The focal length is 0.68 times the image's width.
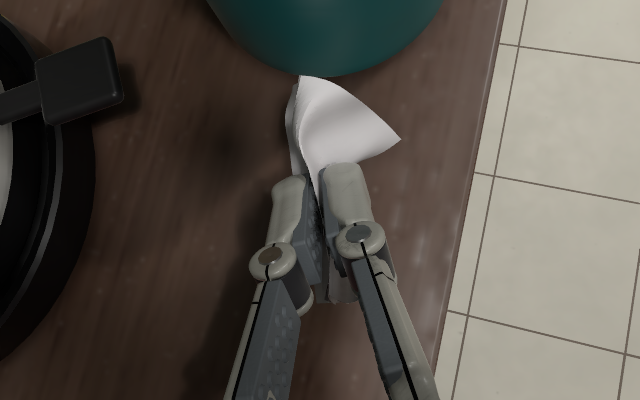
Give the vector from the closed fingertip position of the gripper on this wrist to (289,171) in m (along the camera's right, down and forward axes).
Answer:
(-0.013, -0.017, 0.052)

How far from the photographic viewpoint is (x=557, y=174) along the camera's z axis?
0.929m

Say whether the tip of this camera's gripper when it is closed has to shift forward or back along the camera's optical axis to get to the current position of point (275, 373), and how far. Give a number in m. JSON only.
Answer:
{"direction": "back", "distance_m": 0.042}

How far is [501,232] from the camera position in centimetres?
92.8

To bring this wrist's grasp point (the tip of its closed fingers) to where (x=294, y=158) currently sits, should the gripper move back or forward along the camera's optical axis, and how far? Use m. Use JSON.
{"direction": "forward", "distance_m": 0.024}

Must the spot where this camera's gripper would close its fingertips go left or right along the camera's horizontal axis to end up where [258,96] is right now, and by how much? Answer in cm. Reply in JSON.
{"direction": "left", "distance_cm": 2.7}

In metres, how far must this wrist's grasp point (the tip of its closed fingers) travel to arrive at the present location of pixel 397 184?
0.055

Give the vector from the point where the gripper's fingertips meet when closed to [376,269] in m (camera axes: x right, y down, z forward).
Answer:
(0.011, 0.009, -0.036)

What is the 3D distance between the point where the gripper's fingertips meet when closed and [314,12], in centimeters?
6.4

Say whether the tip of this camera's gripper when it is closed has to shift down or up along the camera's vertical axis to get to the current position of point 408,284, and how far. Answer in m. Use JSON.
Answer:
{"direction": "down", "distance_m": 0.027}

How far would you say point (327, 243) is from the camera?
112mm

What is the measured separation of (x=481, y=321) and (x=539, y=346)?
4.67 inches

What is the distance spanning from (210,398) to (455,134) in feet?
0.462

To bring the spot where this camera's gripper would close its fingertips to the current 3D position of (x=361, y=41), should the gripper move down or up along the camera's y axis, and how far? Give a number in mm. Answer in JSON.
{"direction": "up", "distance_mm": 62}

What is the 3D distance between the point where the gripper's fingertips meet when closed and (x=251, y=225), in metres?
0.059

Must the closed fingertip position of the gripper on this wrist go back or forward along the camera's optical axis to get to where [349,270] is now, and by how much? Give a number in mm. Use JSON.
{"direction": "back", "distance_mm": 25}

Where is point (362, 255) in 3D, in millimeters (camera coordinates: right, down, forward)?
(10, 13, 99)

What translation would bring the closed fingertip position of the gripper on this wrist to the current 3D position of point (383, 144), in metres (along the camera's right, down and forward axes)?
(0.020, -0.024, 0.016)

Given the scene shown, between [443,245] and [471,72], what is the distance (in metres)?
0.070

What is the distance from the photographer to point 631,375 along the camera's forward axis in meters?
0.854
